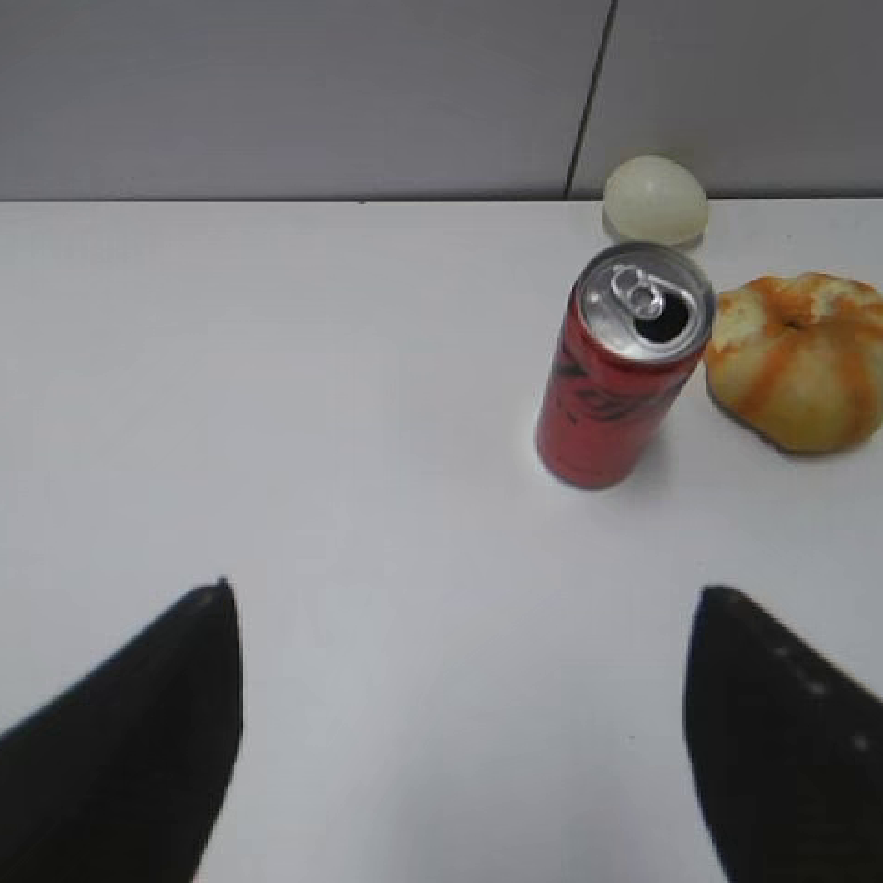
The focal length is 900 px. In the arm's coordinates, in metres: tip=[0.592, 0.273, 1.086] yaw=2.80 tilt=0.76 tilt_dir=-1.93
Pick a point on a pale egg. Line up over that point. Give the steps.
Pale egg: at (653, 201)
Spot straight below the gripper: (436, 749)
Error right in the image ≈ 0.117 m
Error up in the image ≈ 0.281 m
Image right, in the arm's axes = (cos(yaw), sin(yaw)) = (cos(2.80), sin(2.80)) = (-0.942, 0.335)
Image up, in the arm's axes = (-sin(yaw), cos(yaw)) = (-0.335, -0.942)
Move = error right × image right + error up × image up = 0.117 × (-0.942, 0.335) + 0.281 × (-0.335, -0.942) = (-0.204, -0.226) m
New position = tip + move = (0.592, 0.273) + (-0.204, -0.226) = (0.388, 0.047) m
Distance to move = √((-0.204)² + (-0.226)²) = 0.304 m
Lined up already (within 0.02 m)? 0.304 ≥ 0.02, so no
